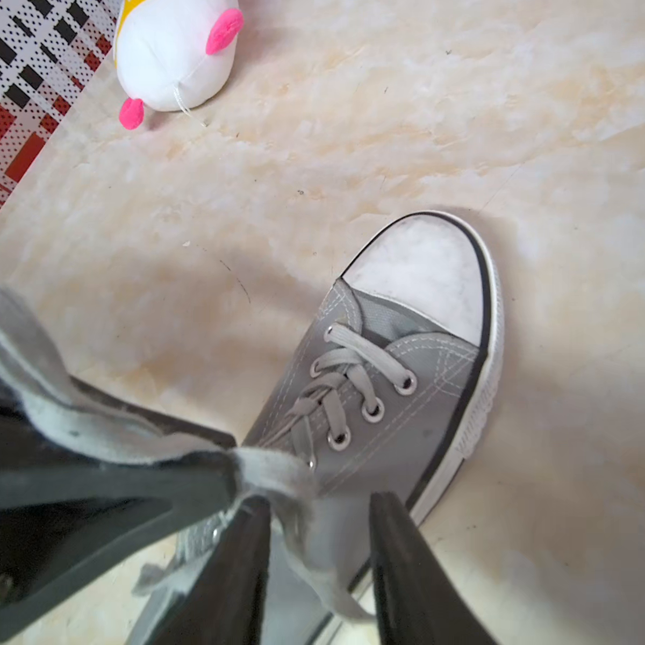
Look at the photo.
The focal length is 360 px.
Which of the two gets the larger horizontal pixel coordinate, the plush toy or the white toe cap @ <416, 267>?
the white toe cap
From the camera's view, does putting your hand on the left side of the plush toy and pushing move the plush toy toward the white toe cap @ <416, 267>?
yes
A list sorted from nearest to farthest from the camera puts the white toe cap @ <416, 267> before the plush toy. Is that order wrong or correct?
correct
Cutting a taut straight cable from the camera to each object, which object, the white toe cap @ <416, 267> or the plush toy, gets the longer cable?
the plush toy
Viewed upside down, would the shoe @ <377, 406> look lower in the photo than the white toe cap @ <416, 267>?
no
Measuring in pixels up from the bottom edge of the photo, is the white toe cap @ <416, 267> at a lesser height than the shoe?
no
